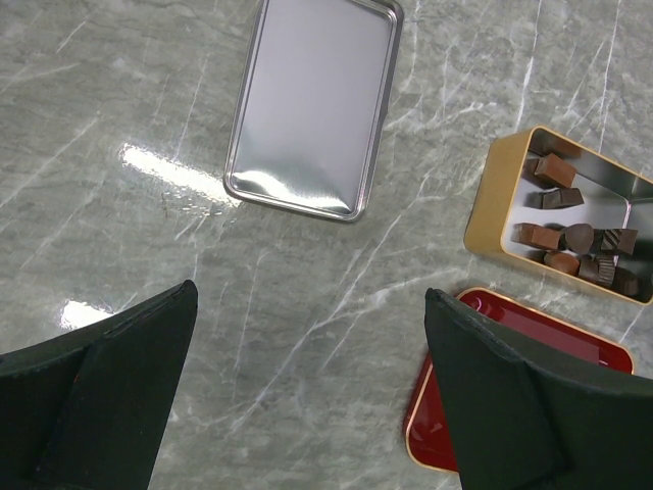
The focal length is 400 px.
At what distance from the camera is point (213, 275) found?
315mm

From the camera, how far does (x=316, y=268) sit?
1.109 feet

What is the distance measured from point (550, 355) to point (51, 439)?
100 millimetres

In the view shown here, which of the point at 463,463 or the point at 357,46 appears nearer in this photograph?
the point at 463,463

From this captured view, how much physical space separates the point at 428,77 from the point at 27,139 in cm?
32.4

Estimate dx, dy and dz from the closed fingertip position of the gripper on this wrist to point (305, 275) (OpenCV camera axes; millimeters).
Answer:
(-10, 5, 186)

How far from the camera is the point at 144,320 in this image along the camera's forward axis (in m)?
0.108

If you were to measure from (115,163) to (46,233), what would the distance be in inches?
2.71

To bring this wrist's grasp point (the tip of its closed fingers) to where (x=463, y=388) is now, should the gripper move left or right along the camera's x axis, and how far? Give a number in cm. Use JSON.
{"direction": "right", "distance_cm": 4.3}

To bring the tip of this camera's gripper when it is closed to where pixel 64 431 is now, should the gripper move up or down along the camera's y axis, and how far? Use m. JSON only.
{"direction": "down", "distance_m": 0.018}

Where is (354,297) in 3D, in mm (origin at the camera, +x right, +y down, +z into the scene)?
(26, 43, 348)

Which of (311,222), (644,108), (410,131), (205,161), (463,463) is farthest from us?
(644,108)

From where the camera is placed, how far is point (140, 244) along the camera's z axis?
0.982 ft

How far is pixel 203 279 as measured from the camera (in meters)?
0.313

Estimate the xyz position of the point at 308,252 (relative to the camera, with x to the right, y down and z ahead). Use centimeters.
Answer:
(-1.4, 0.4, 33.6)

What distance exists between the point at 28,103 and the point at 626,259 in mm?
556

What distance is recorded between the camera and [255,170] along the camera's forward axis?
31.9cm

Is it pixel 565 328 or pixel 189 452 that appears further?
pixel 565 328

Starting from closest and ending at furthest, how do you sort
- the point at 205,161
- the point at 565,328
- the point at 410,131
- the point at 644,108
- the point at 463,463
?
the point at 463,463
the point at 205,161
the point at 410,131
the point at 565,328
the point at 644,108

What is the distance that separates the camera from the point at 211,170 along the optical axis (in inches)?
12.27

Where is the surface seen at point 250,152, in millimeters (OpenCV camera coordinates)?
(-59, -76, 318)

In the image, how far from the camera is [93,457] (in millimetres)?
86

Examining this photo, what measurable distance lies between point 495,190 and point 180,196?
26.8 cm

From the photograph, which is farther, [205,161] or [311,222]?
[311,222]

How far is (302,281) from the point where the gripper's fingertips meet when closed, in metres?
0.187

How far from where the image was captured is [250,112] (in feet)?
1.039

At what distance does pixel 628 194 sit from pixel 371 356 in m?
0.325
